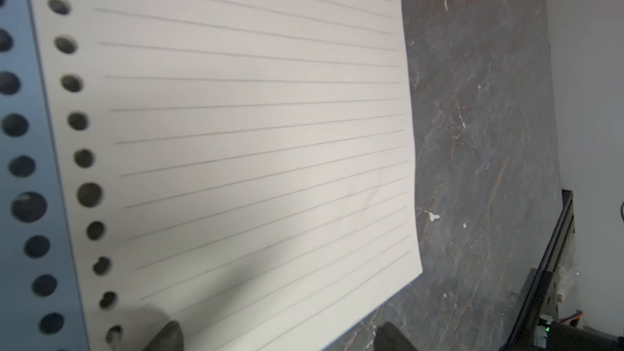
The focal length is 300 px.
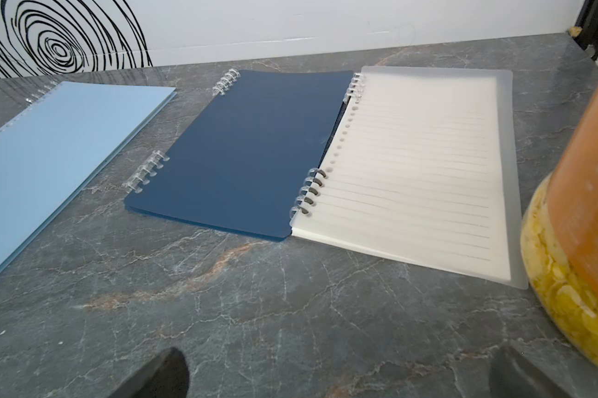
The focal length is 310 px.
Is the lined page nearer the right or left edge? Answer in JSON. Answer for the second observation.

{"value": "right"}

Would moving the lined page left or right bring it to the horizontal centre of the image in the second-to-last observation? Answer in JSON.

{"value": "right"}

